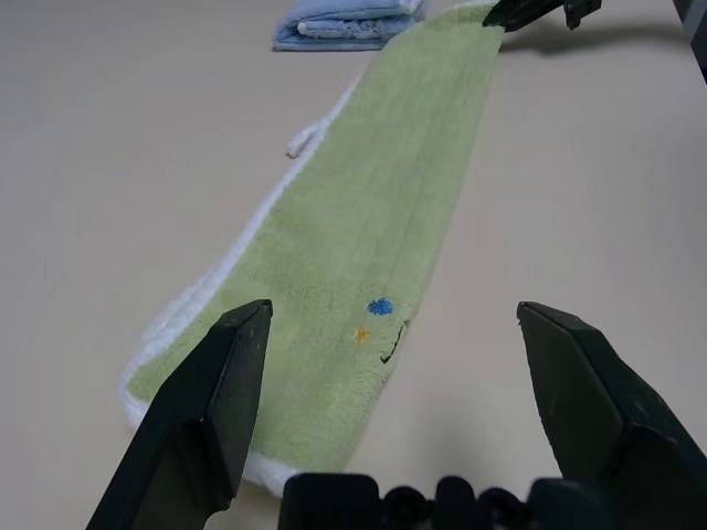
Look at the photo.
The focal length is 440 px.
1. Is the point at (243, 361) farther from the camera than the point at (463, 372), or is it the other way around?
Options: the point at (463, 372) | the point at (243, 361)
the point at (463, 372)
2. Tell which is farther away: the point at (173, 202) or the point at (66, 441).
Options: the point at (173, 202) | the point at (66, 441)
the point at (173, 202)
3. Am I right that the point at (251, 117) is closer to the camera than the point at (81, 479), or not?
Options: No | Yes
No
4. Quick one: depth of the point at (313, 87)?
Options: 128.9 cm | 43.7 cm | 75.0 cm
43.7 cm
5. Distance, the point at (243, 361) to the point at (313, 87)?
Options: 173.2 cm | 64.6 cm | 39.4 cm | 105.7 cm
39.4 cm
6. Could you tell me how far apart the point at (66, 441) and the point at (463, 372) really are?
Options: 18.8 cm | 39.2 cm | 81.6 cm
18.8 cm
